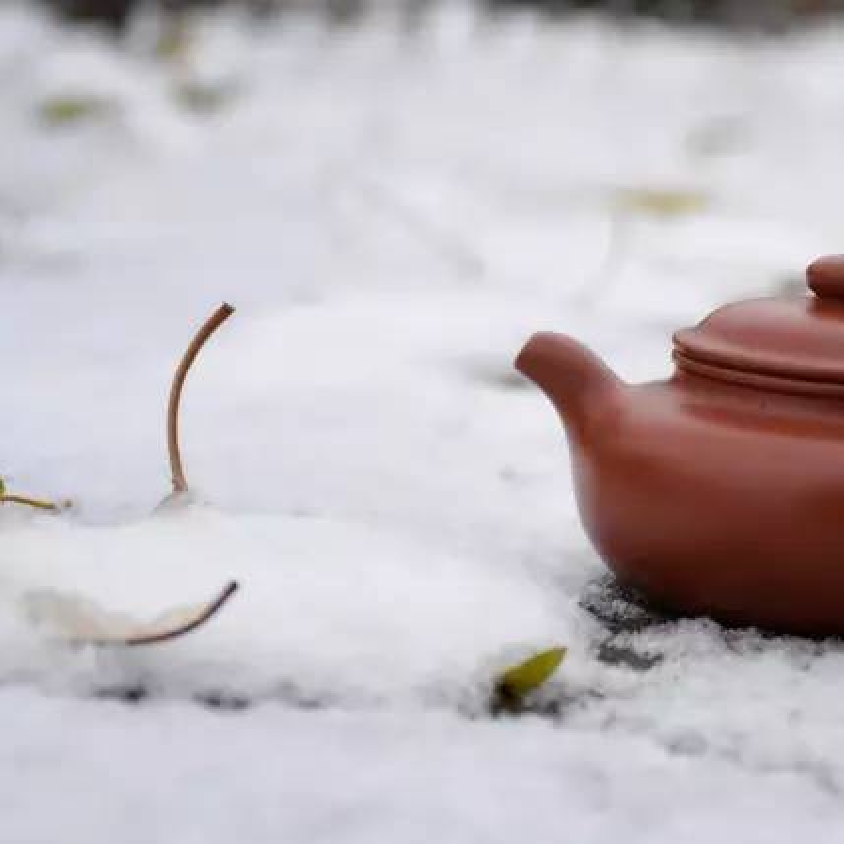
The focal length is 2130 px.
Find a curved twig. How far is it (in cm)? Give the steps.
Pixel: (177, 393)
Edge pixels: (175, 492), (222, 304)
Size in pixels = sqrt((222 - 175)^2 + (492 - 304)^2) = 194 px
Physical size: about 4.1 cm
Distance = focal length * physical size / size in pixels = 2130 * 4.1 / 194 = 45.0 cm
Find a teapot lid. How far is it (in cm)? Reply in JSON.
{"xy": [843, 343], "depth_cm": 43.3}
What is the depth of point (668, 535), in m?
0.436
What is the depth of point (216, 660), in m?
0.403
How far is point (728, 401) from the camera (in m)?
0.441
